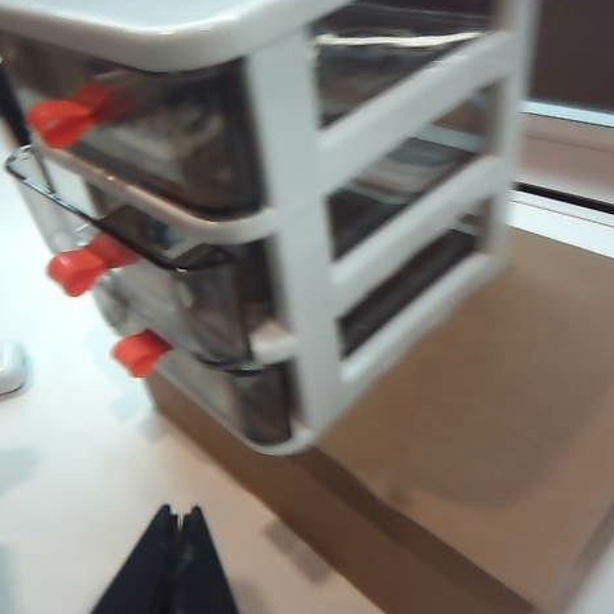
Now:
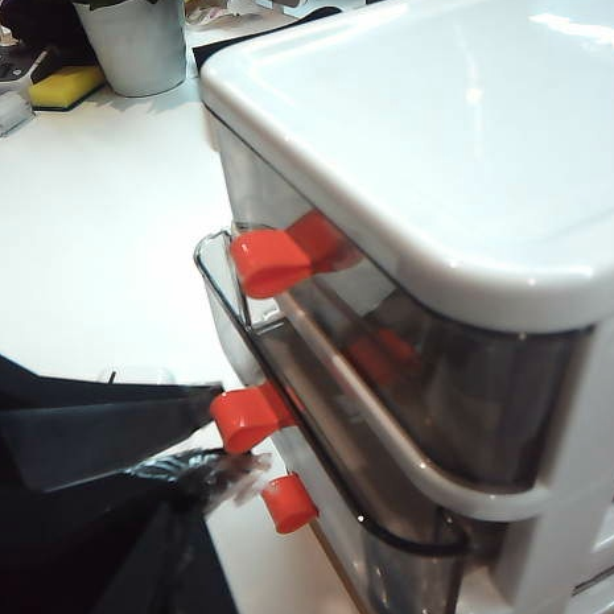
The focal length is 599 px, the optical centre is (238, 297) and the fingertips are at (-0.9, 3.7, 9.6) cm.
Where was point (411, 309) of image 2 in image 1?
[152, 92]
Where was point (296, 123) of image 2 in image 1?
[57, 1]
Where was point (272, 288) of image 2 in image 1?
[67, 138]
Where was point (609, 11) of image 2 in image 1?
out of view
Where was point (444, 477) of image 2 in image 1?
[211, 221]
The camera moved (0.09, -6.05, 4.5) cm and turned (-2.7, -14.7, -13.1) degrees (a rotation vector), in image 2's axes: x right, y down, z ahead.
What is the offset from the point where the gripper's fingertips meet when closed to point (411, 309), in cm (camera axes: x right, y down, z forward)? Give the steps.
Same point in image 1: (152, 92)
Lens distortion: small
Corrected for the turn = (152, 92) rotated by (2.7, 14.7, 13.1) degrees = (358, 62)
Parallax in y = 62 − 309 = -247 px
Pixels from centre = 62 − 297 = -235 px
Depth = (focal length × move down − pixels from centre × move ahead) ÷ parallax = (599 × (-6.05) − (-235) × 4.5) ÷ (-247) = (-3623.95 − (-1057.5)) ÷ (-247) = -2566.45 ÷ (-247) = 10.4 cm
Right of the camera = (x − centre x) × depth ÷ focal length = (411 − 238) × 10.4 ÷ 599 = 3.0 cm
Down from the camera = (y − centre y) × depth ÷ focal length = (309 − 297) × 10.4 ÷ 599 = 0.2 cm
From the fingertips = (right, down, depth) − fingertips = (3.0, 0.2, 10.4) − (-0.9, 3.7, 9.6) = (3.9, -3.5, 0.8) cm
If I closed now, would that point be between the fingertips? no
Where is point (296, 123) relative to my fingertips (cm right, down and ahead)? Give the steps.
Same point in image 1: (57, 1)
Lens distortion: small
Corrected for the turn = (57, 1) rotated by (2.7, 14.7, 13.1) degrees = (286, -42)
Parallax in y = -42 − 123 = -165 px
Pixels from centre = -42 − 297 = -339 px
Depth = (focal length × move down − pixels from centre × move ahead) ÷ parallax = (599 × (-6.05) − (-339) × 4.5) ÷ (-165) = (-3623.95 − (-1525.5)) ÷ (-165) = -2098.45 ÷ (-165) = 12.7 cm
Right of the camera = (x − centre x) × depth ÷ focal length = (296 − 238) × 12.7 ÷ 599 = 1.2 cm
Down from the camera = (y − centre y) × depth ÷ focal length = (123 − 297) × 12.7 ÷ 599 = -3.7 cm
From the fingertips = (right, down, depth) − fingertips = (1.2, -3.7, 12.7) − (-0.9, 3.7, 9.6) = (2.1, -7.4, 3.1) cm
If I closed now, would that point be between the fingertips? no
